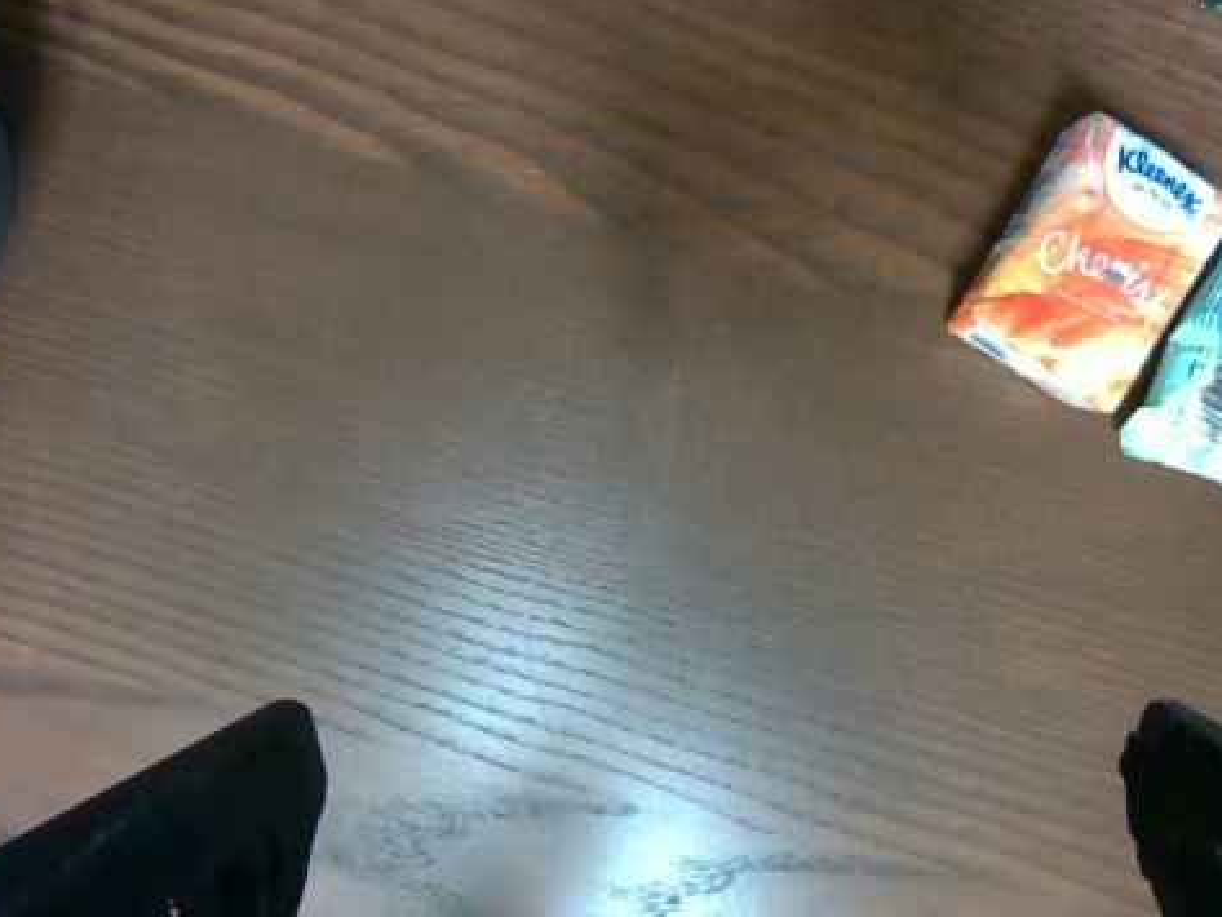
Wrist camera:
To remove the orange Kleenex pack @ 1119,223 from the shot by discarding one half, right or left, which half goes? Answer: right
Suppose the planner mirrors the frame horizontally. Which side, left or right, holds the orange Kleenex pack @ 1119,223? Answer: left
